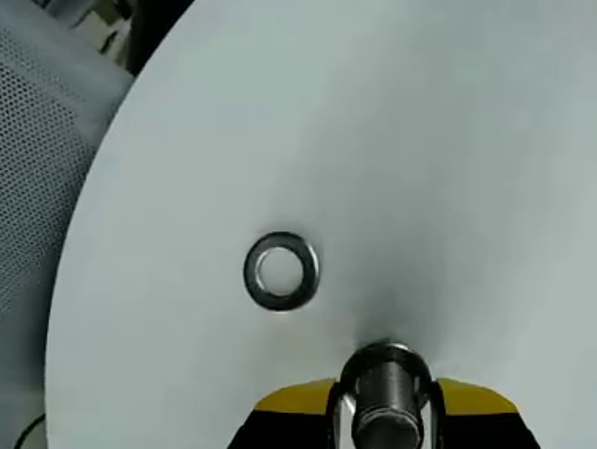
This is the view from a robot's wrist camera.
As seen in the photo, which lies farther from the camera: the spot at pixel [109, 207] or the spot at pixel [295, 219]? The spot at pixel [109, 207]
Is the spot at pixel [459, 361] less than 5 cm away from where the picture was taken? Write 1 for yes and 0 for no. 0
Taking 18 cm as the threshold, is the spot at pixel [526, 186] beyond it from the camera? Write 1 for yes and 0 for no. 0
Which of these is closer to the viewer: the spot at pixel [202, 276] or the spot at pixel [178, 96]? The spot at pixel [202, 276]
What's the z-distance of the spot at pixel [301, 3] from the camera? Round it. 18 cm
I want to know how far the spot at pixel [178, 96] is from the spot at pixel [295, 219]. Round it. 11 cm
